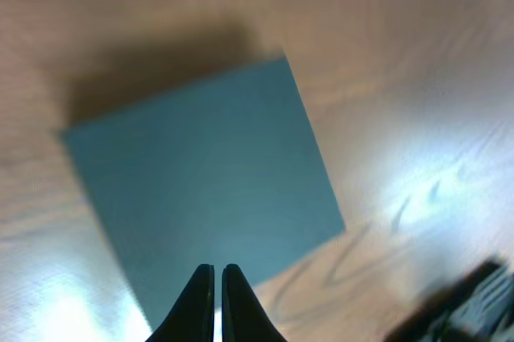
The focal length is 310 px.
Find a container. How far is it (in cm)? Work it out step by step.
Position in the image: (206, 180)
Opposite edges: (105, 231), (314, 140)
Apparent size = sqrt((314 - 105)^2 + (231 - 140)^2) = 228 px
Real size: about 20.1 cm
Depth = focal length * real size / apparent size = 310 * 20.1 / 228 = 27.3 cm
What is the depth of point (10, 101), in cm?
27.3
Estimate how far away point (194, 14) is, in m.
0.326
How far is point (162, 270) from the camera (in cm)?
24.5
